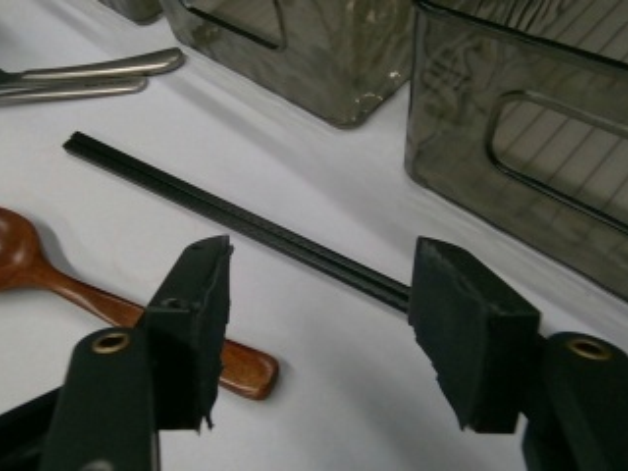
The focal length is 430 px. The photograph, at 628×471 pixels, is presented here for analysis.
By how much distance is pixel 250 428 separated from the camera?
5.41 inches

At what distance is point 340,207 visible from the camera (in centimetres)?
18.0

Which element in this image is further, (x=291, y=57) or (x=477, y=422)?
(x=291, y=57)

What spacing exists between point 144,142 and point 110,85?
0.057 m

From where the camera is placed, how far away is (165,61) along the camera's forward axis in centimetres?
24.5

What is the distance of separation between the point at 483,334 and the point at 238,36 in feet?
0.621

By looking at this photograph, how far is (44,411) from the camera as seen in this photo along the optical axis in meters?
0.061

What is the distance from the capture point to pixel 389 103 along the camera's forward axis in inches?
8.23

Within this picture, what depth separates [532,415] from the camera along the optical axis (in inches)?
2.77

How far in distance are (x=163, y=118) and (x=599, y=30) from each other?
0.223 metres

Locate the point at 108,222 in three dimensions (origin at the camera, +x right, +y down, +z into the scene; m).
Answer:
(-0.096, -0.006, 0.192)

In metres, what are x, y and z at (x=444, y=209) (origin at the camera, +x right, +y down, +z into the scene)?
(0.051, -0.010, 0.173)

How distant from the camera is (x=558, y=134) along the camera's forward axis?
185 millimetres

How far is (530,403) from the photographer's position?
71mm

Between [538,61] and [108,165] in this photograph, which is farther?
[108,165]

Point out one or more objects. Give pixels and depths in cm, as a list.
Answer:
- chopsticks (236, 222): 18.0 cm

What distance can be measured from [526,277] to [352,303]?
0.199 feet

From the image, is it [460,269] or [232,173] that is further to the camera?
[232,173]
